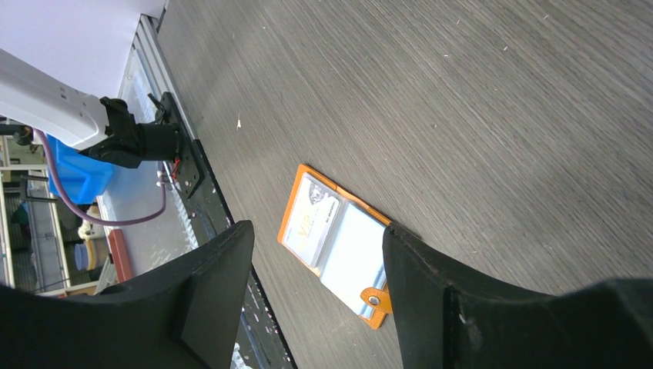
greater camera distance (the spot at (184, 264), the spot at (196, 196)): the spot at (196, 196)
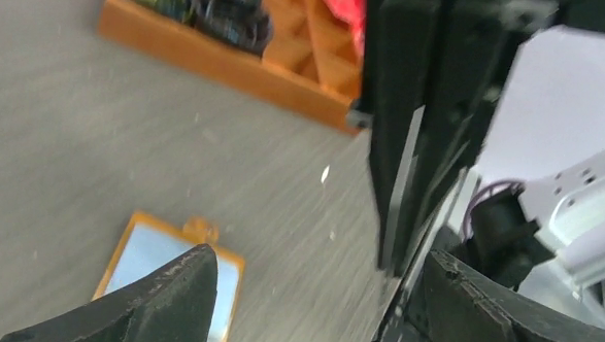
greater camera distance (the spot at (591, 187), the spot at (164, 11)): the spot at (164, 11)
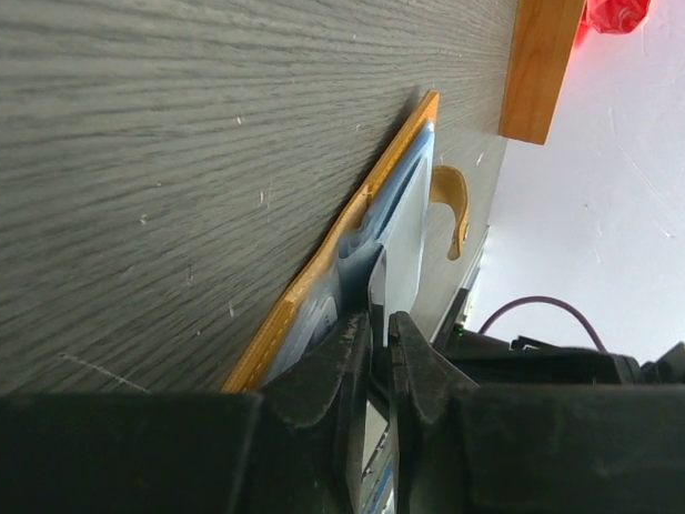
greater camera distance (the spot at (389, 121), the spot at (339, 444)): the spot at (389, 121)
